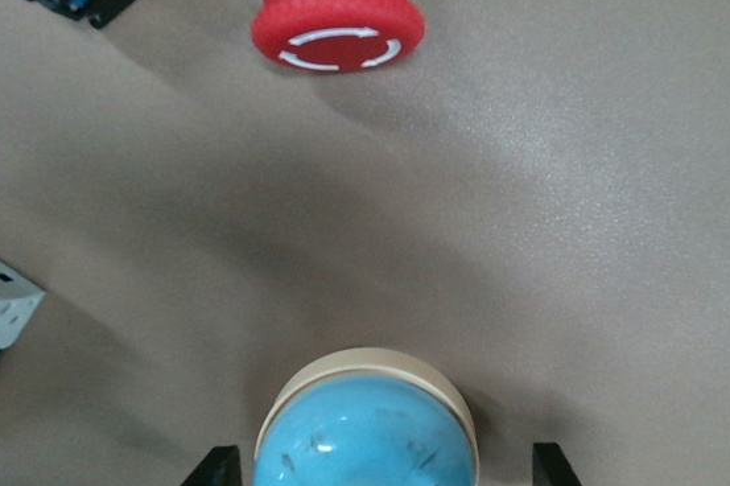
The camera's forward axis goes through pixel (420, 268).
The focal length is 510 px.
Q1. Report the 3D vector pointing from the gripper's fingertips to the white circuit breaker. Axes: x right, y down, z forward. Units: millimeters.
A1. (-96, -52, -29)

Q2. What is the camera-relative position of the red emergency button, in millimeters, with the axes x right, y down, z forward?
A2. (-16, -50, 100)

